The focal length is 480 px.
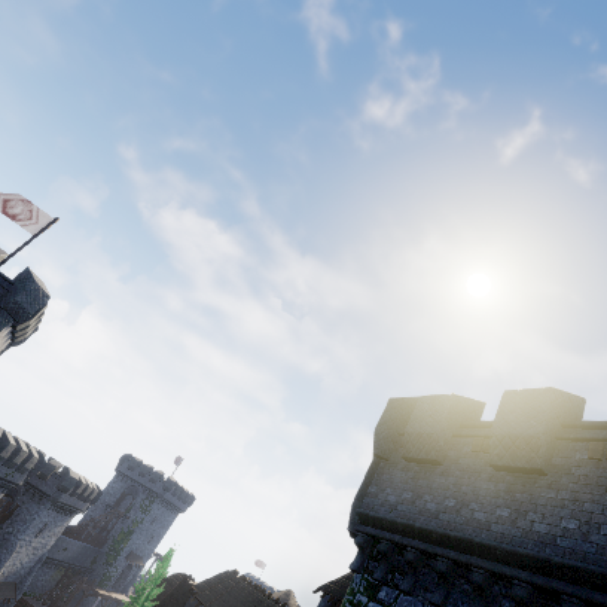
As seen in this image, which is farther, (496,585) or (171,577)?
(171,577)

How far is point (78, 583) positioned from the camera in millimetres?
75176

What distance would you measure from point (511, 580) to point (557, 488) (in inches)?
75.0

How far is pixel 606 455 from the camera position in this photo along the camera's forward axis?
8.44 m

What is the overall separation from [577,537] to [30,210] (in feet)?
98.4

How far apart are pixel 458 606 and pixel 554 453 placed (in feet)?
11.9

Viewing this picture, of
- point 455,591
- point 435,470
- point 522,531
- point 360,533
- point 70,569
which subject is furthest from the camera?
point 70,569

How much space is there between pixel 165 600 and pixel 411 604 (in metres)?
58.0

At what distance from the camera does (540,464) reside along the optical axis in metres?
9.22

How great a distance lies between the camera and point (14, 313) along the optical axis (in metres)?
25.3

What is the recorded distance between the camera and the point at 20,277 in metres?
25.7

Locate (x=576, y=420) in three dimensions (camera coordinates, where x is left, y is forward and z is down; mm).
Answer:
(-6190, 10072, 2627)

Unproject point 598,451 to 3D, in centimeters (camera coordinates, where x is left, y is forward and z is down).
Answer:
(-573, 860, 285)

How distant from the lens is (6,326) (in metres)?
25.4

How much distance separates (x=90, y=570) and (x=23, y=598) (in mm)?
14804

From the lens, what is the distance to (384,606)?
11196mm

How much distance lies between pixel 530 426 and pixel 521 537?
2.14 m

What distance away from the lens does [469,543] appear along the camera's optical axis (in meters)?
9.79

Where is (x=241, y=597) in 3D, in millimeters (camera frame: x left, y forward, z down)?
(5137, 48260, 27598)

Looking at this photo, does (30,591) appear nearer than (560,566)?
No

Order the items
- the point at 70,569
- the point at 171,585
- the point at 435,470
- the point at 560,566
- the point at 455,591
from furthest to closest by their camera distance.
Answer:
the point at 70,569 > the point at 171,585 > the point at 435,470 > the point at 455,591 > the point at 560,566

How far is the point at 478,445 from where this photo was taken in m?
11.2
